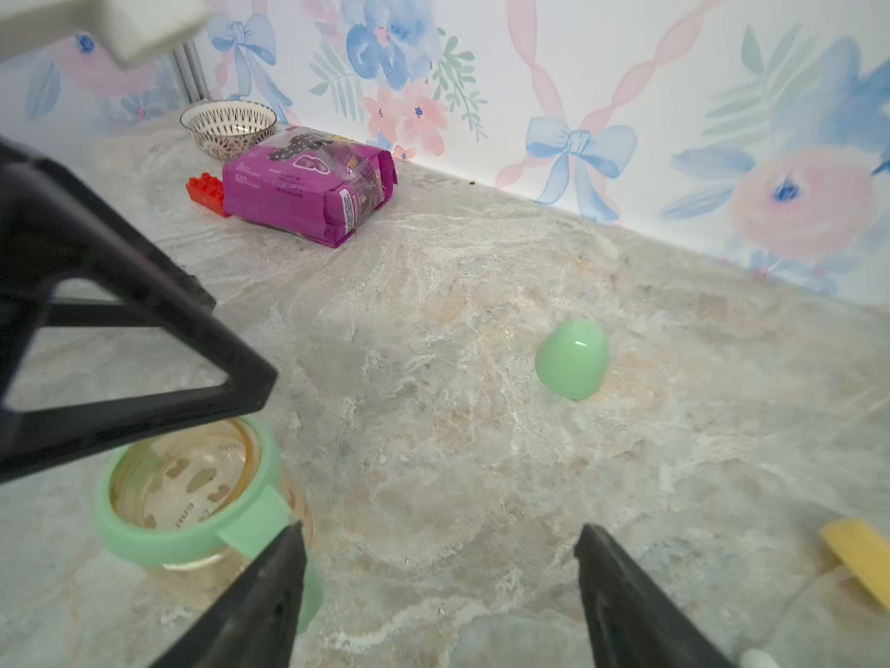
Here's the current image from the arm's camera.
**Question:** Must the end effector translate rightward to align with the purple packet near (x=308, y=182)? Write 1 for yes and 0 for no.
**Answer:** 0

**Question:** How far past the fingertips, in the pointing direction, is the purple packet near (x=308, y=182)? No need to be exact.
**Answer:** roughly 35 cm

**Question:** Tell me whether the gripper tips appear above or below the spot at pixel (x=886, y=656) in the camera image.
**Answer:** above

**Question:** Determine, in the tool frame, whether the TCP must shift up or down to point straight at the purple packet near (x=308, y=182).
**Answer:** up

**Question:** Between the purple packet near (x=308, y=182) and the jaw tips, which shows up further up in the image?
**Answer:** the purple packet near (x=308, y=182)

